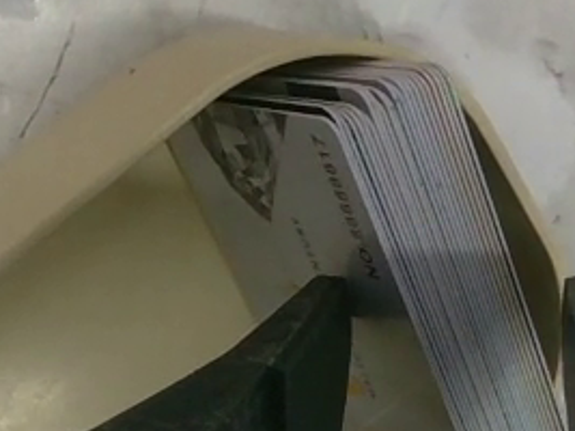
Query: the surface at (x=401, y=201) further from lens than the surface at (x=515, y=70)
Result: No.
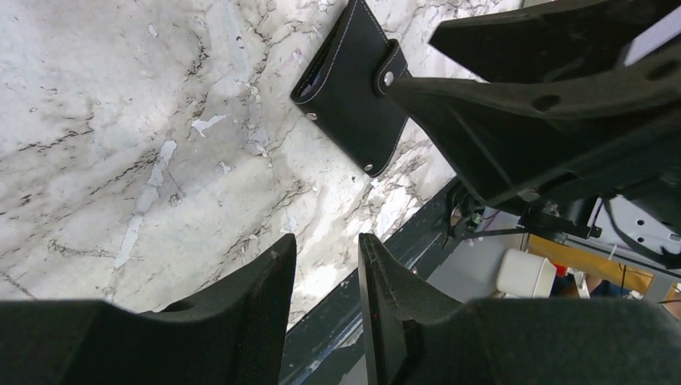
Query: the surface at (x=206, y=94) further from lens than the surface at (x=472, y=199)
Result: No.
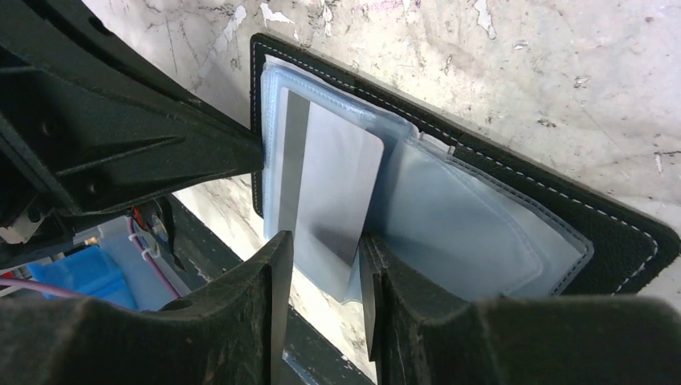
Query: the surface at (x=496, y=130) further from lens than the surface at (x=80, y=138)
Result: No.
